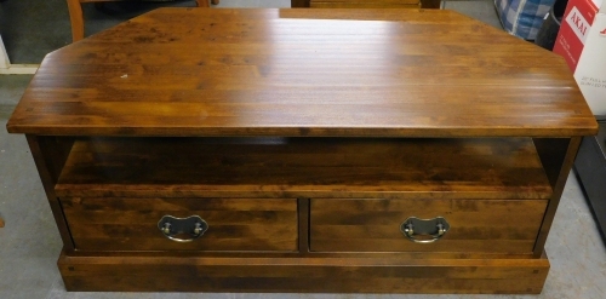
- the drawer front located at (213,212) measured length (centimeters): 48
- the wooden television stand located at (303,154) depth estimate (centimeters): 210
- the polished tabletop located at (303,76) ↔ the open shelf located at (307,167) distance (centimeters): 20
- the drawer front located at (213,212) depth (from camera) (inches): 81
